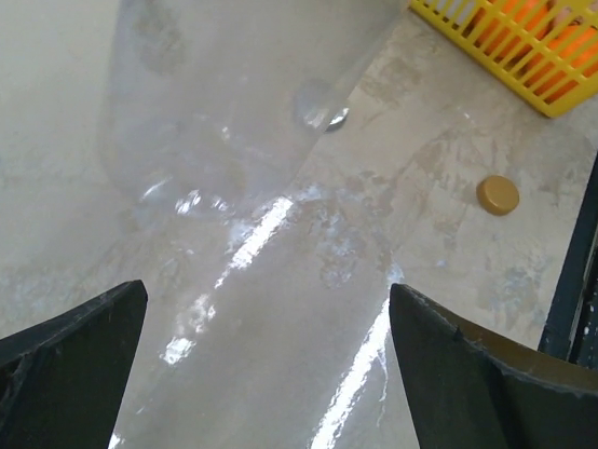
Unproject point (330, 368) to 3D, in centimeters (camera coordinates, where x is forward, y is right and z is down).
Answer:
(32.4, 2.4, 11.1)

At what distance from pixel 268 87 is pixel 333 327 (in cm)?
24.1

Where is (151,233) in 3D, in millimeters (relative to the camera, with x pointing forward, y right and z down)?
(336, -119, 7)

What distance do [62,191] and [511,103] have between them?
1.552ft

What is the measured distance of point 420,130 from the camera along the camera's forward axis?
0.438m

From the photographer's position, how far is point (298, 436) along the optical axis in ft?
0.985

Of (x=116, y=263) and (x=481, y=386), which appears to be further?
(x=116, y=263)

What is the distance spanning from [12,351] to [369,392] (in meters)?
0.283

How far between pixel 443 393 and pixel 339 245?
0.269m

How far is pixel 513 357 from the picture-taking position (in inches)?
3.31

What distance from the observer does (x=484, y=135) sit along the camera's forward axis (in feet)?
1.491

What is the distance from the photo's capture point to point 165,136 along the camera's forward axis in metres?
0.373

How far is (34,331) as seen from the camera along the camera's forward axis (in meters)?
0.098

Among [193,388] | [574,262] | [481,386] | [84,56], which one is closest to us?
[481,386]

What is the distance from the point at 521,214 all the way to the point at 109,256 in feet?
1.264

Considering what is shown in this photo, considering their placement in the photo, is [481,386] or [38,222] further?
[38,222]

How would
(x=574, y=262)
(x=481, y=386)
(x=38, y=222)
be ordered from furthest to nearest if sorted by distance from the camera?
1. (x=574, y=262)
2. (x=38, y=222)
3. (x=481, y=386)

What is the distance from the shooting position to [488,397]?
0.252ft

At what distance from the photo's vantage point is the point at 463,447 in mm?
87

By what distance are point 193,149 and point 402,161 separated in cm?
20.0

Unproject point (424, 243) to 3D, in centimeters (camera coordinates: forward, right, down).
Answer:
(38.6, 11.4, 1.7)

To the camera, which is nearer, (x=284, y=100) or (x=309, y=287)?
(x=309, y=287)

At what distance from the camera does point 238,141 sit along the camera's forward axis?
387mm
